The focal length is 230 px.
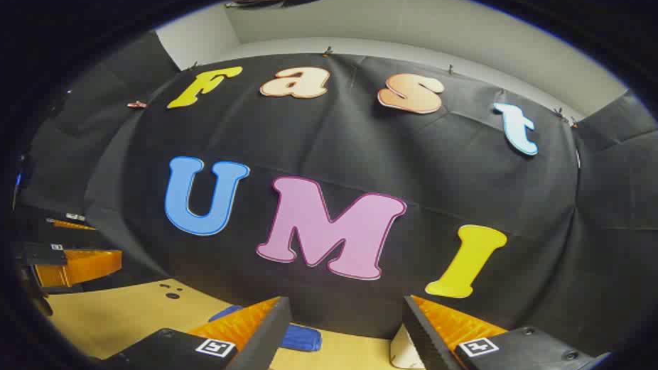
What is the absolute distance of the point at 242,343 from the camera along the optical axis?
0.247 feet

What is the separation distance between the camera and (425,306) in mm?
112

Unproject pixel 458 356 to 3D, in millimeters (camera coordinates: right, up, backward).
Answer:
(51, -71, -56)

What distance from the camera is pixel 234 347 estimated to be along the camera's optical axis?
65 millimetres

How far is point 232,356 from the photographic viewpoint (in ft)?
0.197

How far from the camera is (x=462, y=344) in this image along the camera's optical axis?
6.0 cm

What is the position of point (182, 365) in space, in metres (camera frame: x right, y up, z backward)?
(-0.055, -0.066, -0.045)

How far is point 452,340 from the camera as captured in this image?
70 millimetres

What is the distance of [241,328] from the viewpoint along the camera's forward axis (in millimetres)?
90

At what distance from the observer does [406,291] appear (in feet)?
2.037

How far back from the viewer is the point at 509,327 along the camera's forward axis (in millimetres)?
537

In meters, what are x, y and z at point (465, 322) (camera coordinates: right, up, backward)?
(0.071, -0.075, -0.084)
